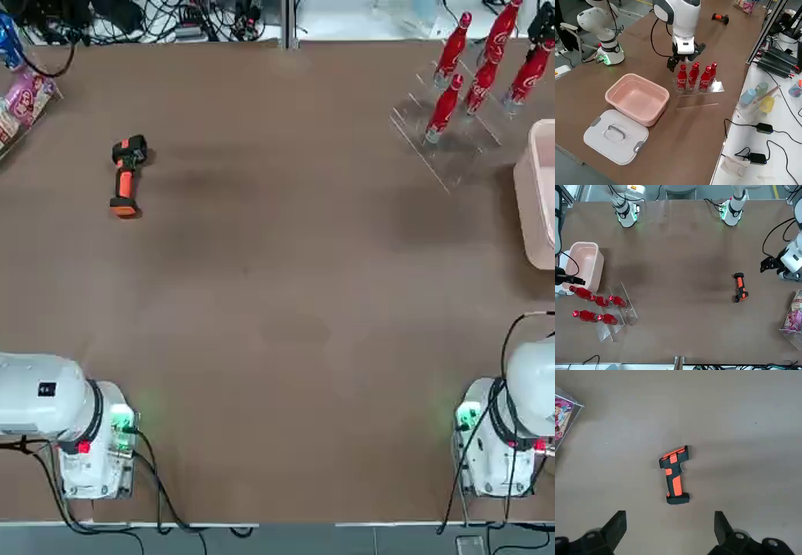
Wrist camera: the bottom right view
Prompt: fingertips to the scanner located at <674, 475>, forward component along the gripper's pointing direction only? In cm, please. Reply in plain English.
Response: Something like 33.8 cm.

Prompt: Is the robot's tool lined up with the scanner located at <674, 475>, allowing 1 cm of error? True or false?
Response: false

